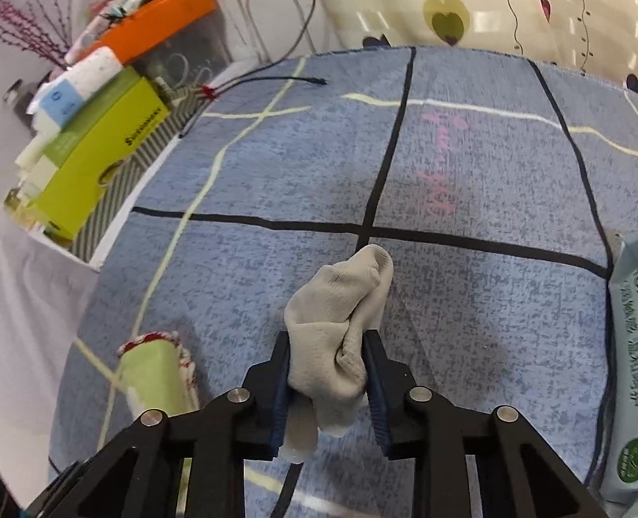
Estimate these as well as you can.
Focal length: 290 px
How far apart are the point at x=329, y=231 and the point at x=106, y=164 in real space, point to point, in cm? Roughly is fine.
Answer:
38 cm
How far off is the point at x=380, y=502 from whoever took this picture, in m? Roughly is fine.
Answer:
0.10 m
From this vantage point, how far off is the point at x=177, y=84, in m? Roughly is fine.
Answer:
0.42 m
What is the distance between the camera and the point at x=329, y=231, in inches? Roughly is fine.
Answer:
7 in
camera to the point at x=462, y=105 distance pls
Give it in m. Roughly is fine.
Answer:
0.22 m
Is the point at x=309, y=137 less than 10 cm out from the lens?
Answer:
no
